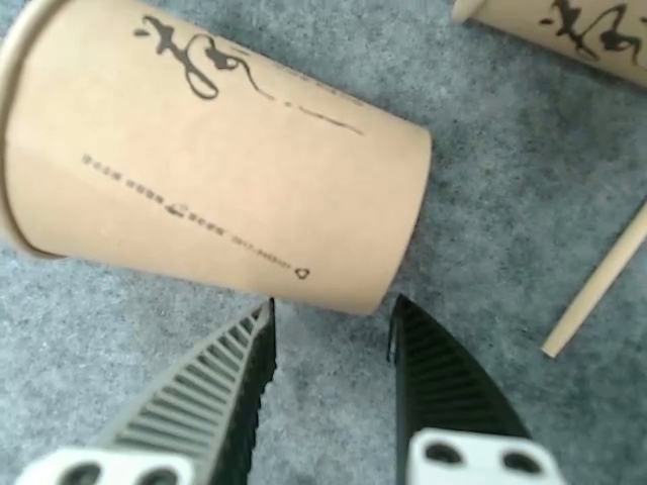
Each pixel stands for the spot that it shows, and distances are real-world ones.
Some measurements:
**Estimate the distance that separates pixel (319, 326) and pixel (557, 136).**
About 99 millimetres

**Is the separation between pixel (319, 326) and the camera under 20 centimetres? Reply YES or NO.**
YES

